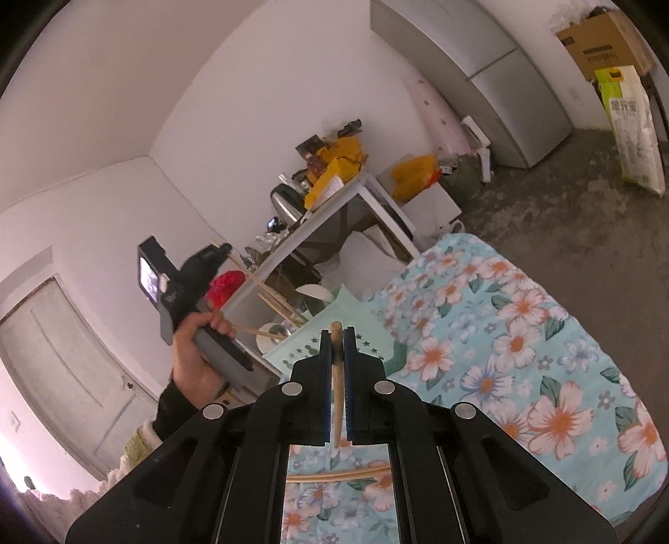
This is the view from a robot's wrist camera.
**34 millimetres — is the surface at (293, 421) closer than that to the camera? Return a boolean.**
False

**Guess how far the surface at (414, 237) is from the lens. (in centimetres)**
The camera is separated from the surface at (414, 237) by 161.6 centimetres.

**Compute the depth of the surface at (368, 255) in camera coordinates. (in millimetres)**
In camera coordinates, the surface at (368, 255) has a depth of 1554 millimetres.

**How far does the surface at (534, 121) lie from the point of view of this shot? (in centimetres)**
The surface at (534, 121) is at a depth of 110.3 centimetres.

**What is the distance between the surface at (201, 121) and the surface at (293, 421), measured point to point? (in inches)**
The 3D distance between the surface at (201, 121) and the surface at (293, 421) comes to 111.0 inches.

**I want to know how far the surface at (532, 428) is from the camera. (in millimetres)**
Relative to the camera, the surface at (532, 428) sits at a depth of 147 millimetres.

